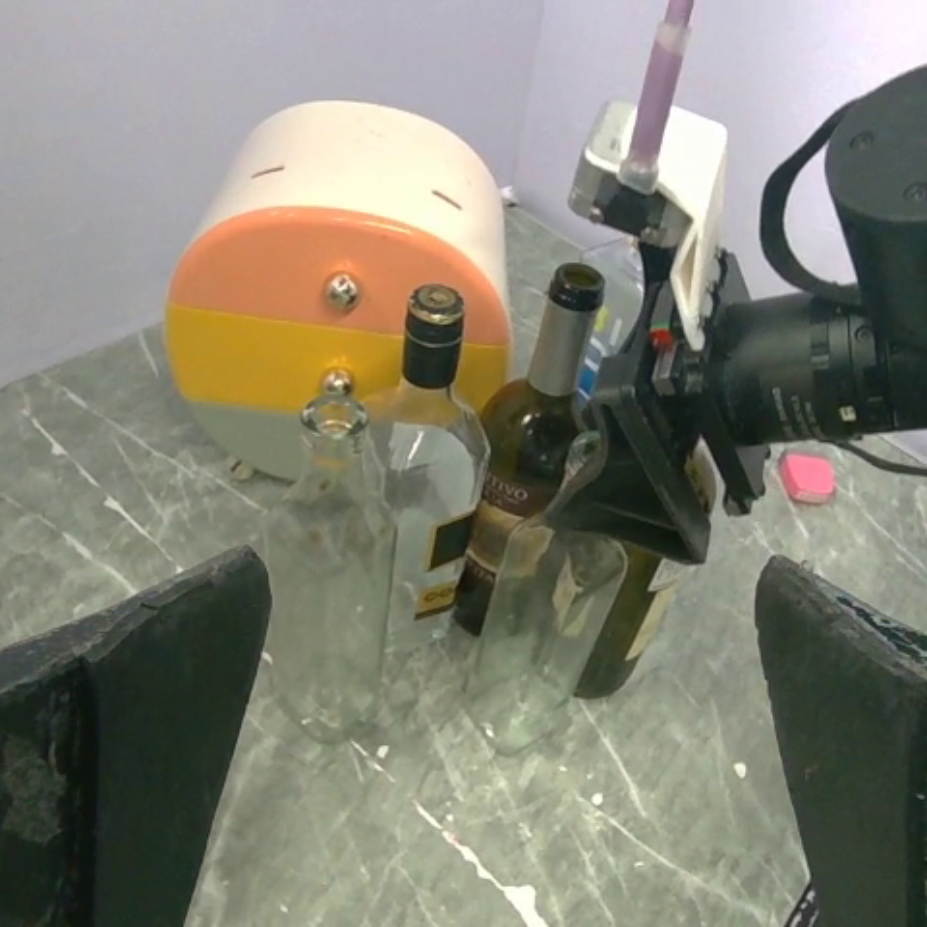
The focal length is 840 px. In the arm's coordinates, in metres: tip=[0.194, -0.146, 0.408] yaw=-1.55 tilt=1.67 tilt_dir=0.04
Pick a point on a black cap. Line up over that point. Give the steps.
Black cap: pixel (576, 290)
Going straight down, the gripper lands: below the image
Gap right in the image ≈ 0.042 m
Gap up in the image ≈ 0.265 m
Image right, in the arm's axes = (cos(yaw), sin(yaw)) = (cos(-1.55), sin(-1.55)) = (0.021, -1.000)
Image up, in the arm's axes = (-sin(yaw), cos(yaw)) = (1.000, 0.021)
Move = gap right * image right + gap up * image up = 0.042 * (0.021, -1.000) + 0.265 * (1.000, 0.021) = (0.266, -0.036) m
Goal = tip + move = (0.194, -0.146) + (0.266, -0.036) = (0.460, -0.182) m
Length of the move = sqrt(0.266^2 + (-0.036)^2) = 0.268 m
Lined up before the move (within 0.02 m)? 0.268 >= 0.02, so no
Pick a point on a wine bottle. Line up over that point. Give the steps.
Wine bottle: pixel (644, 609)
Going straight down, the gripper lands: below the image
Gap right in the image ≈ 0.119 m
Gap up in the image ≈ 0.201 m
Image right, in the arm's axes = (cos(yaw), sin(yaw)) = (cos(-1.55), sin(-1.55)) = (0.021, -1.000)
Image up, in the arm's axes = (-sin(yaw), cos(yaw)) = (1.000, 0.021)
Move = gap right * image right + gap up * image up = 0.119 * (0.021, -1.000) + 0.201 * (1.000, 0.021) = (0.203, -0.115) m
Goal = tip + move = (0.194, -0.146) + (0.203, -0.115) = (0.397, -0.261) m
Length of the move = sqrt(0.203^2 + (-0.115)^2) = 0.233 m
Lined up before the move (within 0.02 m)? 0.233 >= 0.02, so no
